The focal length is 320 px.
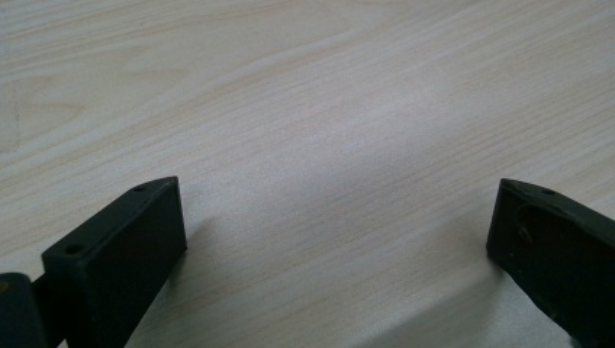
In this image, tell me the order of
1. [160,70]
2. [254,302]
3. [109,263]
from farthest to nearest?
[160,70], [254,302], [109,263]

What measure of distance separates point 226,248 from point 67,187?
0.206 feet

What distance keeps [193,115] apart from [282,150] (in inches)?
1.52

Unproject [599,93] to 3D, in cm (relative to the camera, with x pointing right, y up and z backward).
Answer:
(12.0, 3.3, -12.8)

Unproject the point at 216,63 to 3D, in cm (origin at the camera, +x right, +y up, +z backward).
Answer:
(-3.9, 4.8, -13.5)

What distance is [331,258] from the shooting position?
102mm

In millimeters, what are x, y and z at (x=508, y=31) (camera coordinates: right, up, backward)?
(92, 66, -143)

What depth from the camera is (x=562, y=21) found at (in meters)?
0.146

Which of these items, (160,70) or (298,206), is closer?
(298,206)

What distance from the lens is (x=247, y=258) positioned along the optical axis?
10.2 cm

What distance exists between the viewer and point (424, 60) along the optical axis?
0.445ft

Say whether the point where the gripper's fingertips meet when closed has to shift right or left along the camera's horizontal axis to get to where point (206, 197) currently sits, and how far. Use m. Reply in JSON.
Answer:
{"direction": "left", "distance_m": 0.045}

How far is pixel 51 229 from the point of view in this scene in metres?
0.105

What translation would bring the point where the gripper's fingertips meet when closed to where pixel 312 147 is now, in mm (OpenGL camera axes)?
(-8, 18, -5)

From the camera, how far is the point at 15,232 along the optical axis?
10.5 cm

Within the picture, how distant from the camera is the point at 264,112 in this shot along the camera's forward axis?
125 millimetres

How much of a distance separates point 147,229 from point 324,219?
0.181 ft

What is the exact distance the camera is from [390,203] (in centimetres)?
10.9

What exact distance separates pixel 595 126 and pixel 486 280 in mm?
80

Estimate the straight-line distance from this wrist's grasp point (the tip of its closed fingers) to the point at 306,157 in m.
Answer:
0.017

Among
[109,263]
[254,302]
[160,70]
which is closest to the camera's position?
[109,263]

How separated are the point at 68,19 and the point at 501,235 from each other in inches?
7.74

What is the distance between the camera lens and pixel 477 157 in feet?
0.382

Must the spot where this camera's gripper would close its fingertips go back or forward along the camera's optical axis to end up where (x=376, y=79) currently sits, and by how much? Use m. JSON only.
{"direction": "forward", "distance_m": 0.018}

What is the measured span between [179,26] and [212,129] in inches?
2.37

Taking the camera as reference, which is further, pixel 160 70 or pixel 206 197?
pixel 160 70

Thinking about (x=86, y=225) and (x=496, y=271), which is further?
(x=496, y=271)
